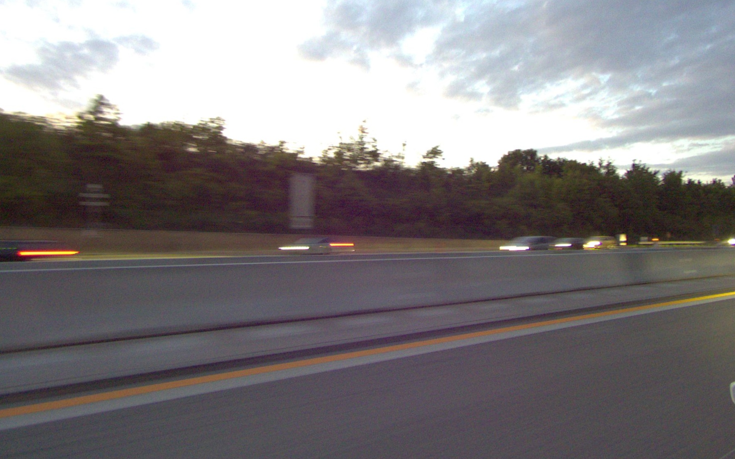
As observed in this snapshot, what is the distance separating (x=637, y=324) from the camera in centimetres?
659

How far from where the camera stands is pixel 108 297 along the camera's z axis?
4.79 metres

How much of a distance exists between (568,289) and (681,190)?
83.6 m

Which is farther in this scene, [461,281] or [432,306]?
[461,281]

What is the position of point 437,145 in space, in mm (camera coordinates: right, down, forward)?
(9517, -10993, 54739)

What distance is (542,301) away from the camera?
8.03m

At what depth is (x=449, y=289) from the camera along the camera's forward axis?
7.54 metres

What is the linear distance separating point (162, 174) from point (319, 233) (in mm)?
14309

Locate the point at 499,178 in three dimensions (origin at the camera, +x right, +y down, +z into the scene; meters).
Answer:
(20.72, -7.74, 63.72)

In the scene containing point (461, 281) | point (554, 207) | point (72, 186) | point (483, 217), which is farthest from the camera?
point (554, 207)

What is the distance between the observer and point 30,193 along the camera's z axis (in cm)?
2678

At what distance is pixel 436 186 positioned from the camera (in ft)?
177

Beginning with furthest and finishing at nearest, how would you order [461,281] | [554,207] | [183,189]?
[554,207] > [183,189] > [461,281]

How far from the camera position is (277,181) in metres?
41.7

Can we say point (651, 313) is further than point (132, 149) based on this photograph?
No

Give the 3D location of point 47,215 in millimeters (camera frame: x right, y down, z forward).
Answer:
(-22168, -913, 27636)

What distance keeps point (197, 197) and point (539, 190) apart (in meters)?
44.2

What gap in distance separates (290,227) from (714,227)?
75.0 meters

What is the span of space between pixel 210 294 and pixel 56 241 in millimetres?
27806

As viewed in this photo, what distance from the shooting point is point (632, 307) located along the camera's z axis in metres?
8.00

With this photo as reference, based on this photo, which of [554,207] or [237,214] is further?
[554,207]

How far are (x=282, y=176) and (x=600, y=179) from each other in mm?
51607

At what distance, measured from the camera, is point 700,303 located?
8536 millimetres
